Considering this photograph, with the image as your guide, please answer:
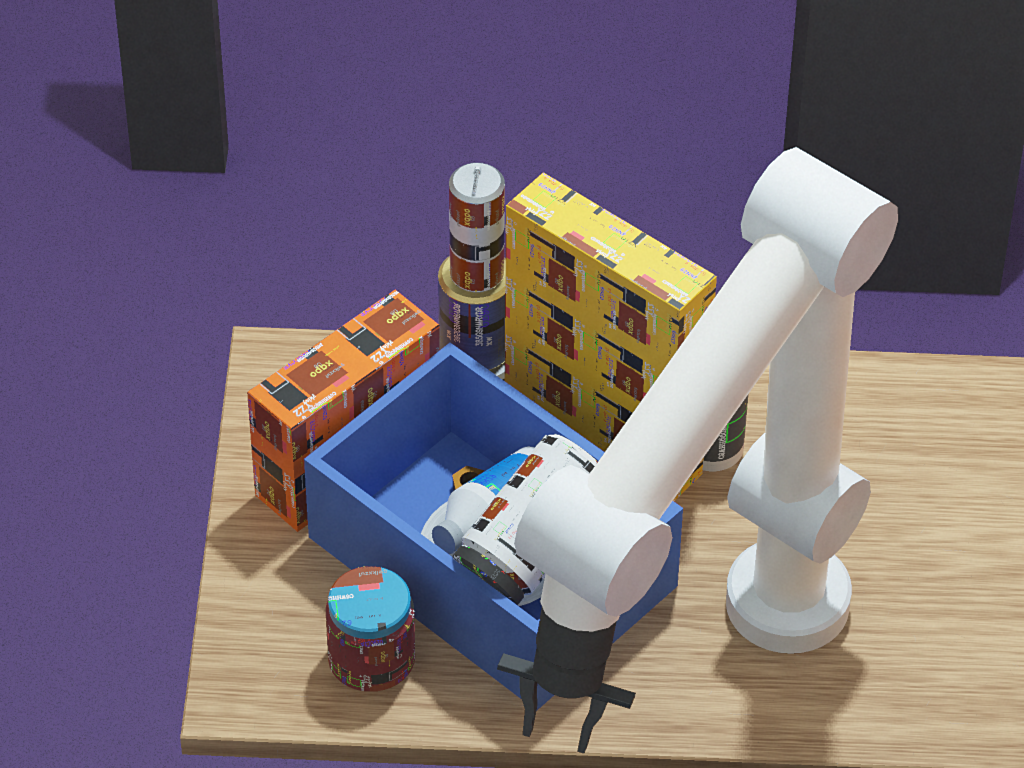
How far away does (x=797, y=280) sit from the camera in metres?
3.014

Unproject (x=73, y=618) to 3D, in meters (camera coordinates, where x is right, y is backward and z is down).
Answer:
(-0.545, -4.516, 0.291)

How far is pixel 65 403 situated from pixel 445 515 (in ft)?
4.386

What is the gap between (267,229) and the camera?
194.67 inches

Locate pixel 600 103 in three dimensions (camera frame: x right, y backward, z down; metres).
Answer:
(0.124, -5.105, -0.394)

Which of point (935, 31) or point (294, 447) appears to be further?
point (935, 31)

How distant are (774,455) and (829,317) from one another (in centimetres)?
20.9

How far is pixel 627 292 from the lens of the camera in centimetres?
336.5

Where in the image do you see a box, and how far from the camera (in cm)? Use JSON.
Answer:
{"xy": [592, 309], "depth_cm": 342.1}

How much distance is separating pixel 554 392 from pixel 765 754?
0.432 m

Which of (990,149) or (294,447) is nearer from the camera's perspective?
(294,447)

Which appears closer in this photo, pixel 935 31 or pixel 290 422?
pixel 290 422

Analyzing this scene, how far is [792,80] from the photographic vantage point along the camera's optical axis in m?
4.857

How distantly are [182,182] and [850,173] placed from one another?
0.939m

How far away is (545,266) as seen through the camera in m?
3.430

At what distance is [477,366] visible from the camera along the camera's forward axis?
138.05 inches

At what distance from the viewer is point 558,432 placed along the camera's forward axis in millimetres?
3455

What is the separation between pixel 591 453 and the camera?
3437 mm
